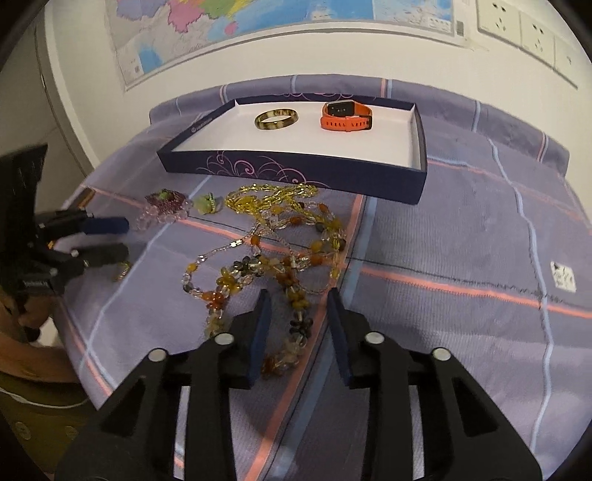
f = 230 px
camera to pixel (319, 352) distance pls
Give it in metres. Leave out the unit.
0.110

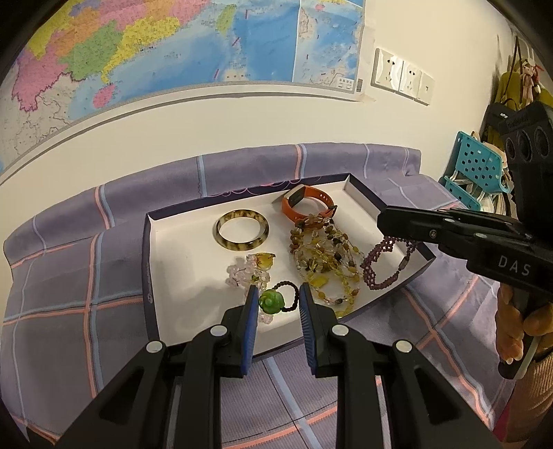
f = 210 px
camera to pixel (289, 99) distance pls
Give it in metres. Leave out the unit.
0.289

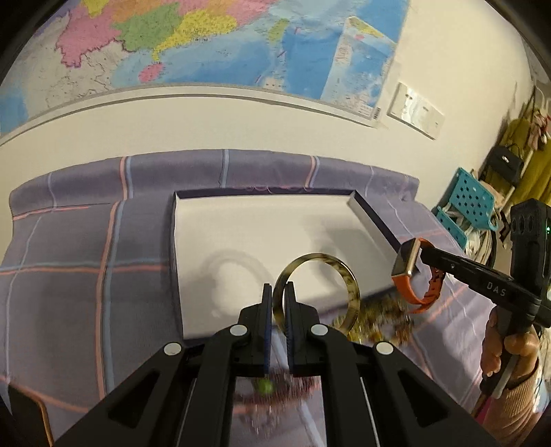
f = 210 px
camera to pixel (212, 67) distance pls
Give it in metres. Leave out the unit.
0.219

